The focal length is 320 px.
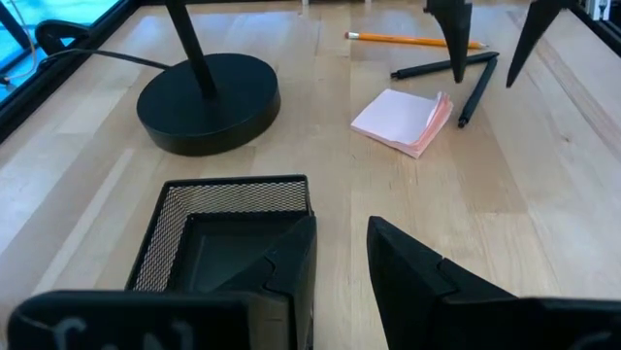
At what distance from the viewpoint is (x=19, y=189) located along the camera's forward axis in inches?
11.34

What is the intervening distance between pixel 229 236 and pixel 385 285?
0.181 m

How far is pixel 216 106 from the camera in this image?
31.2 centimetres

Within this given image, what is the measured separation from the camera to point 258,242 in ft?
0.788

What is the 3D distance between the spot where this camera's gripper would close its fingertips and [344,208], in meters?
0.150

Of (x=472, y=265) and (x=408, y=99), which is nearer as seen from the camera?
(x=472, y=265)

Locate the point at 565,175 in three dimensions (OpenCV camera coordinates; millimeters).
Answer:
(217, -3, 268)

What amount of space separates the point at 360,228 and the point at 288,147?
11.1cm

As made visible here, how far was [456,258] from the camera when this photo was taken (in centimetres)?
22.6

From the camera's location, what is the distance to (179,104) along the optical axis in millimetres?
316

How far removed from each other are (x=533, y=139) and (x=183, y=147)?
0.333 meters

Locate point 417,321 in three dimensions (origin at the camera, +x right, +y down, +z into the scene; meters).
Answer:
(0.022, 0.031, 0.067)

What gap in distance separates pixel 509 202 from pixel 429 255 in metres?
0.220

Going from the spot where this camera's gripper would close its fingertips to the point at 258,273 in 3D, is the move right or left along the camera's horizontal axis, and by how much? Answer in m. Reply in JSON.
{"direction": "left", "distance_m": 0.022}

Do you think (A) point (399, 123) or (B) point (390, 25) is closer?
(A) point (399, 123)

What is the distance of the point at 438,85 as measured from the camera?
35.9 cm

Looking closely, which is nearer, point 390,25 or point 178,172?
point 178,172

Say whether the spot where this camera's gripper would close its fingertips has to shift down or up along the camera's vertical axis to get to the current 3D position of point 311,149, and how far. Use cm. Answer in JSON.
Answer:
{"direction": "up", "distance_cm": 4.7}

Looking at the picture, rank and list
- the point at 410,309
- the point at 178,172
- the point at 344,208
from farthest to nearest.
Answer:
the point at 178,172, the point at 344,208, the point at 410,309

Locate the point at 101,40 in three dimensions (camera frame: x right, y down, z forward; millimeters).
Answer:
(-314, -204, 461)

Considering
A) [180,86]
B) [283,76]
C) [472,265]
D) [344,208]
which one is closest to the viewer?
[472,265]

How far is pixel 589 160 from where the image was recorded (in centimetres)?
27.6

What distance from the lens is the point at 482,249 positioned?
0.229 m

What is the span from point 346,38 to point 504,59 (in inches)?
8.00

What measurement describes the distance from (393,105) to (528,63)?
0.193m

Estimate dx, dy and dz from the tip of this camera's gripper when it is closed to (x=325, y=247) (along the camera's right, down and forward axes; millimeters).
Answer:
(-1, 33, 127)

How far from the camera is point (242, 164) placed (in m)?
0.296
